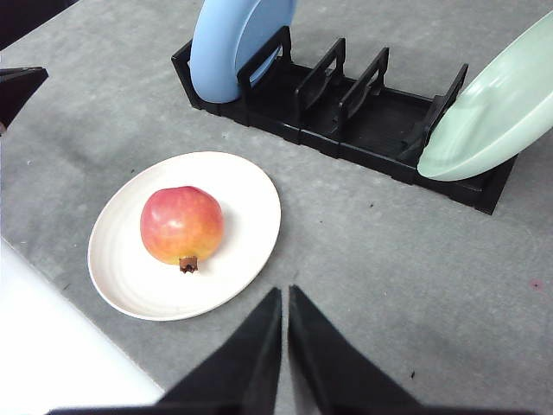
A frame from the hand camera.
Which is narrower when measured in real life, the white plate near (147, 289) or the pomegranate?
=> The pomegranate.
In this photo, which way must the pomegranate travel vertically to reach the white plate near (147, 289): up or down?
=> Down.
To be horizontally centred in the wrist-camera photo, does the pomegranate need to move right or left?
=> Right.
